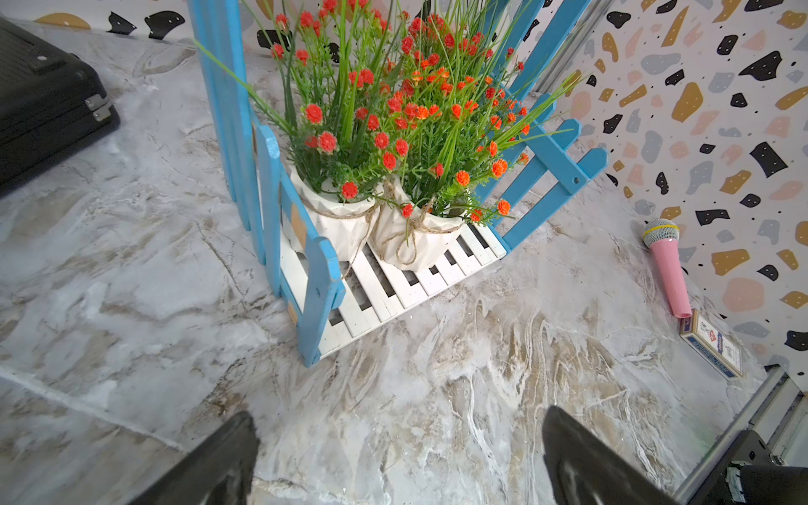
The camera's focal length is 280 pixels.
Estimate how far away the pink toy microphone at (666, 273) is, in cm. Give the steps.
Actual span: about 16.5 cm
Edges: (658, 218), (673, 314)
Apparent span = sqrt((673 - 658)^2 + (314 - 218)^2) = 97 px
Distance from the camera = focal length * actual span / apparent span = 280 * 16.5 / 97 = 47.6 cm
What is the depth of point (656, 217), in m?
0.613
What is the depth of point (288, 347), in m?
0.256
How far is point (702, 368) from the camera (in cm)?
43.2
